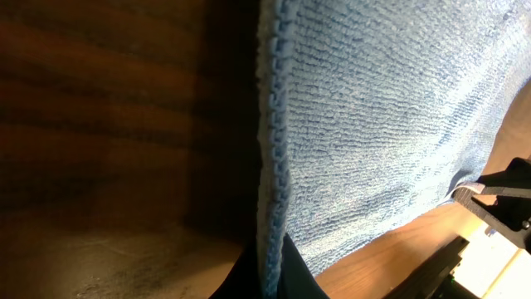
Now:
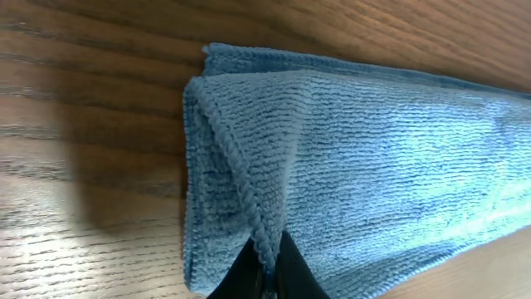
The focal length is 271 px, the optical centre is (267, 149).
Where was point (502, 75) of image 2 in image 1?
out of view
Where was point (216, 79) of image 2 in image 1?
out of view
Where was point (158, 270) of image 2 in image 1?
out of view
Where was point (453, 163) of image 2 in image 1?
out of view
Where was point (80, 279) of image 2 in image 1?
out of view
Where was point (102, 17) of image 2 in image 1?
out of view
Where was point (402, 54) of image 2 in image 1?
out of view
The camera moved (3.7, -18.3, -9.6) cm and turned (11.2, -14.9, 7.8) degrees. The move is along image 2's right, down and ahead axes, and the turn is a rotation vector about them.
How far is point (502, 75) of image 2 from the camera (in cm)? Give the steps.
Same point in image 1: out of view, so can't triangulate
Depth ≈ 20.9 cm
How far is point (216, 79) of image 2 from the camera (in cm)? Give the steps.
Same point in image 1: out of view, so can't triangulate
Depth ≈ 9.8 cm
